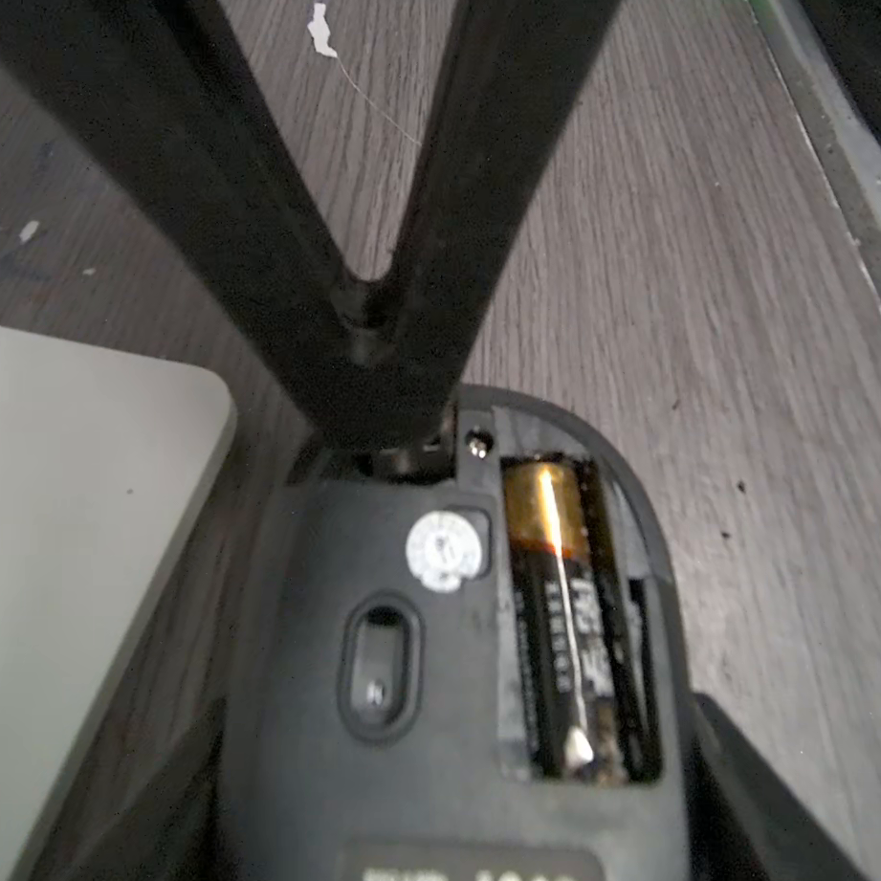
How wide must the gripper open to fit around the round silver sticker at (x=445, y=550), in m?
0.011
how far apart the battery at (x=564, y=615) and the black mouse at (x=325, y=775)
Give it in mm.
32
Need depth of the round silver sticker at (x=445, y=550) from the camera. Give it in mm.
83
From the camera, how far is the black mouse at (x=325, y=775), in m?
0.070
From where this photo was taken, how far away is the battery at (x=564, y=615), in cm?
8.0
